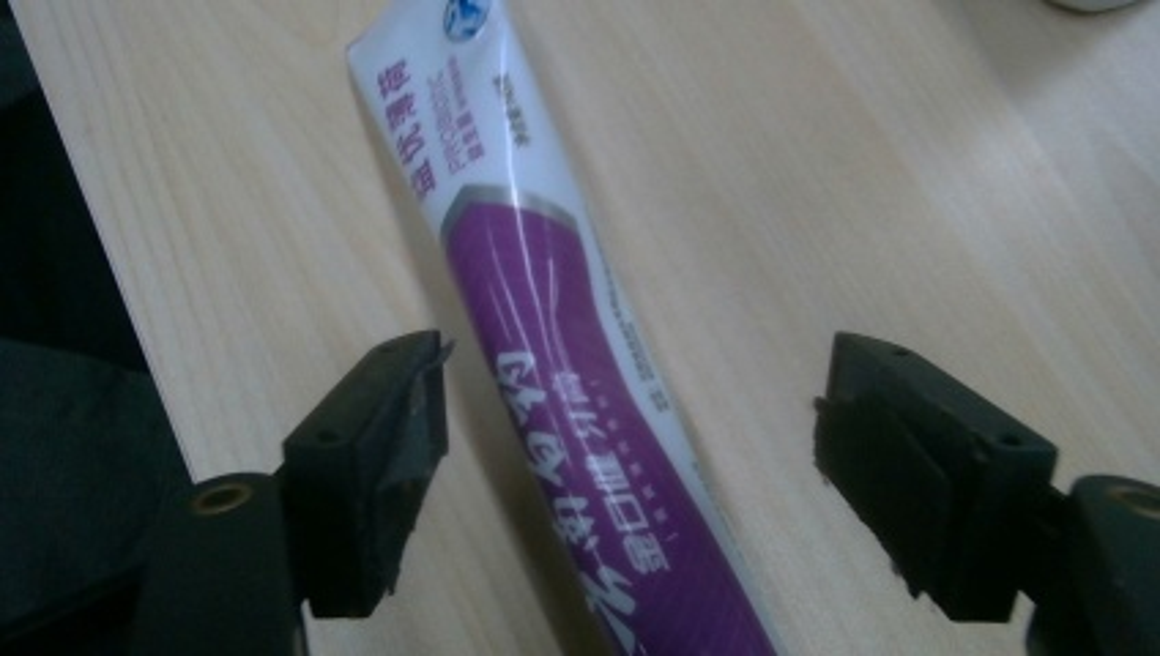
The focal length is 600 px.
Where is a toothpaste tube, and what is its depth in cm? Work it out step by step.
Pixel: (441, 72)
Opposite edges: (491, 365), (627, 308)
Size in the image = sqrt((627 - 491)**2 + (365 - 308)**2) = 147 px
Physical size ~ 3.0 cm
Depth = focal length * physical size / size in the image = 600 * 3.0 / 147 = 12.2 cm
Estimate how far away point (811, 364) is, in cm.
14.5
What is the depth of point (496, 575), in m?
0.122
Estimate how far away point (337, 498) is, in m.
0.064
